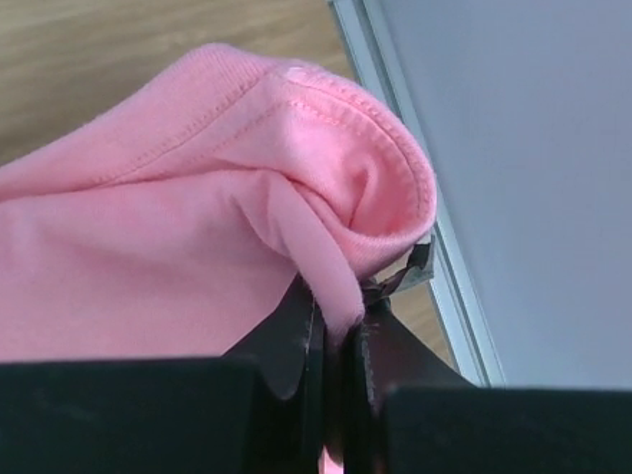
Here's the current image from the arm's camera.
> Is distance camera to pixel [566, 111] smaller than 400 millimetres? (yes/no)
Yes.
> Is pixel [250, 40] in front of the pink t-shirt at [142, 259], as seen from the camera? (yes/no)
No.
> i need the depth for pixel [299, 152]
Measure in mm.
124 millimetres.
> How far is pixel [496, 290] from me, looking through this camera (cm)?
28.3 centimetres.
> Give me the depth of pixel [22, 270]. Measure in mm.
147 millimetres.
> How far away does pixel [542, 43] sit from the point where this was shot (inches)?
8.3 inches.
